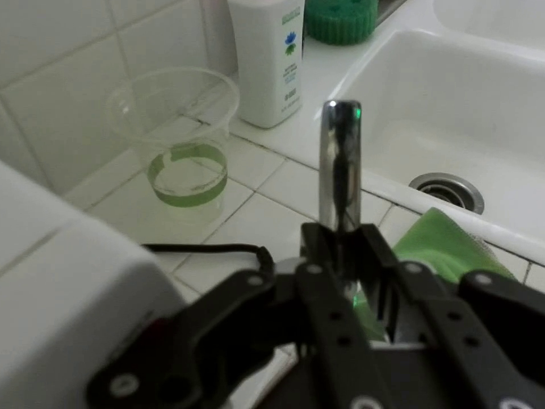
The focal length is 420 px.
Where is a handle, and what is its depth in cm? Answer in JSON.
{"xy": [339, 165], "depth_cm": 16.3}
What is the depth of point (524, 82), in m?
0.62
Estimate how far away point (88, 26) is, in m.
0.34
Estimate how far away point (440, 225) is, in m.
0.33
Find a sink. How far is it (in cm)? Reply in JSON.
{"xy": [514, 125], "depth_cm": 65.7}
